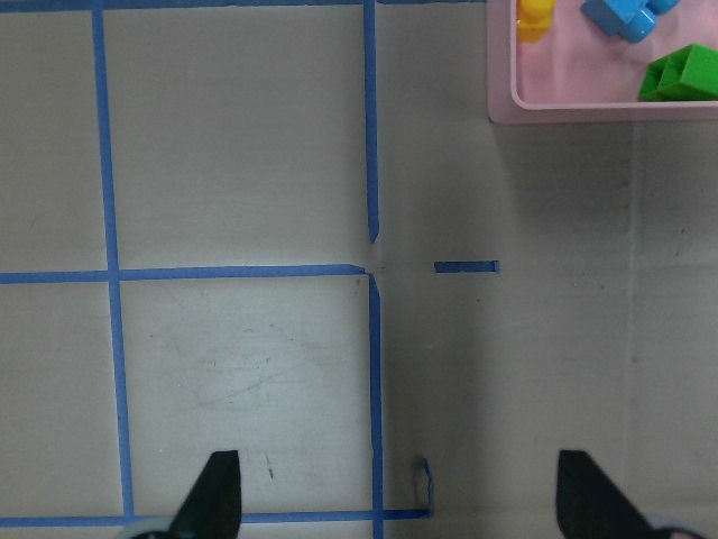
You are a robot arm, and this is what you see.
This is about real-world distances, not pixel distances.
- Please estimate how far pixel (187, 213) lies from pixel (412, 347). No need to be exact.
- roughly 240 mm
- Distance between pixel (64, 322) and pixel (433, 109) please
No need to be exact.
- roughly 392 mm
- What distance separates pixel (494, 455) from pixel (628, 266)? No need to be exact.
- roughly 217 mm
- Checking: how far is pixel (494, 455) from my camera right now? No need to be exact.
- roughly 497 mm
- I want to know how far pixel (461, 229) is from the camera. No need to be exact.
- roughly 477 mm
